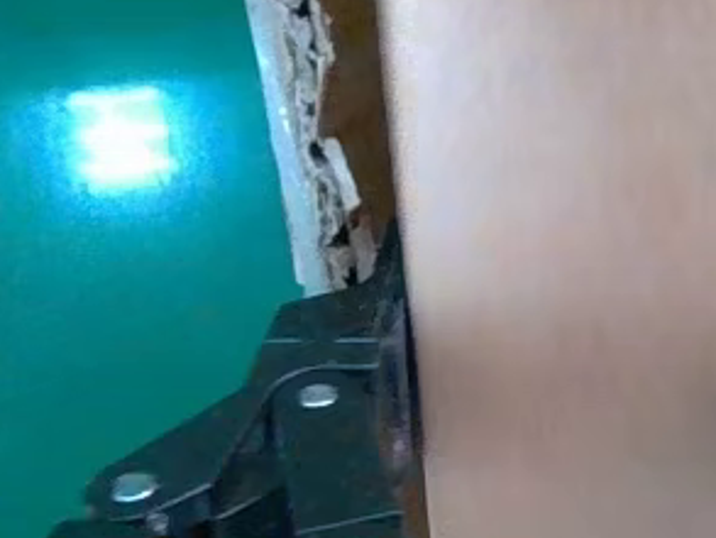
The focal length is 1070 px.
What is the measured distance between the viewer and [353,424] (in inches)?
4.72

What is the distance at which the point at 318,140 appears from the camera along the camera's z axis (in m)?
0.18

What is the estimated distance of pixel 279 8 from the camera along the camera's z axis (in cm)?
17.8

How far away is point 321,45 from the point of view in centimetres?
17.9

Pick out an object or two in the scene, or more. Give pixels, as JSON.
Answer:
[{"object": "small box", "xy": [607, 125]}]

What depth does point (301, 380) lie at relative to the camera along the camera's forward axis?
0.431ft
